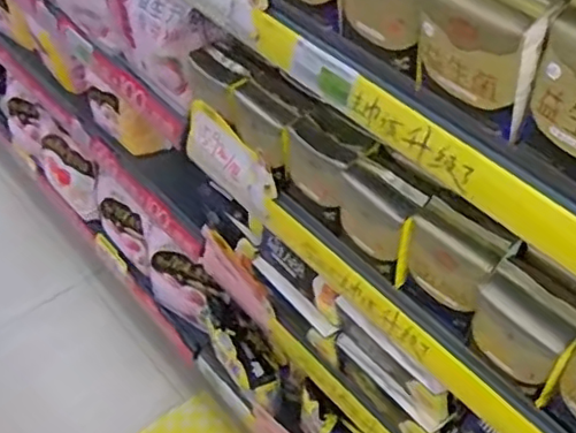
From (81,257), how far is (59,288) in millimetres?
79

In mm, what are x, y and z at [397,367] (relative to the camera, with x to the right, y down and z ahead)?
(127, 176, 772)

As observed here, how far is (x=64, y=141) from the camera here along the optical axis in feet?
4.336

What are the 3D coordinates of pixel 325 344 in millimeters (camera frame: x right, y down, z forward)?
(50, 169, 880)

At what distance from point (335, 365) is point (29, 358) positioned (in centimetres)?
77.2

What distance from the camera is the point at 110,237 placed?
1.331 metres

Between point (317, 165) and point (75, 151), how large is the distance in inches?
29.57

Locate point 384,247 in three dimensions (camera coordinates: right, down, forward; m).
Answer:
(0.102, 0.032, 0.698)

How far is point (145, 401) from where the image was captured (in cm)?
133.6

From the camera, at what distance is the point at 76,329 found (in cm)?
140.0

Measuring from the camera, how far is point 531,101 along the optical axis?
45.2cm

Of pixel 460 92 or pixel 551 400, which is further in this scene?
pixel 551 400

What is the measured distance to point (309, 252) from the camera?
0.792 metres

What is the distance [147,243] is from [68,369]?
34.9cm

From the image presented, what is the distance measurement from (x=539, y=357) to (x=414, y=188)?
19.3 centimetres

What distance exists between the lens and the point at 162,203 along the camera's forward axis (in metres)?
1.134

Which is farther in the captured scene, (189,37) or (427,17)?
(189,37)

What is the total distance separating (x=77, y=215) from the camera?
57.12 inches

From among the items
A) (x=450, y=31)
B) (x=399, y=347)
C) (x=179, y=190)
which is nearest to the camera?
(x=450, y=31)

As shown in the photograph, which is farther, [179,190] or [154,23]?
[179,190]

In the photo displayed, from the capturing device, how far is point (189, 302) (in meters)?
1.212

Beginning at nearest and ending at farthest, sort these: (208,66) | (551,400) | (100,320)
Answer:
(551,400) < (208,66) < (100,320)

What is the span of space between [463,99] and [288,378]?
77.2 cm
